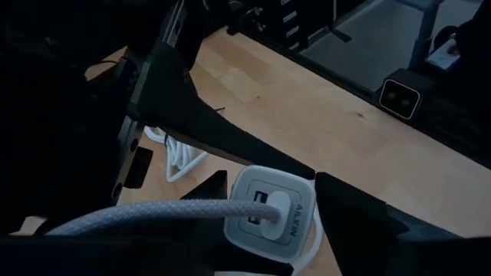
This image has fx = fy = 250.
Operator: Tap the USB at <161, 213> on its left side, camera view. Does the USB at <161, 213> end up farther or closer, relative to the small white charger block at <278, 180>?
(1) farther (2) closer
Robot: (2) closer
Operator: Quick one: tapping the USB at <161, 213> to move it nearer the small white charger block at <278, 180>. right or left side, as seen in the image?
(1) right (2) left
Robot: (2) left
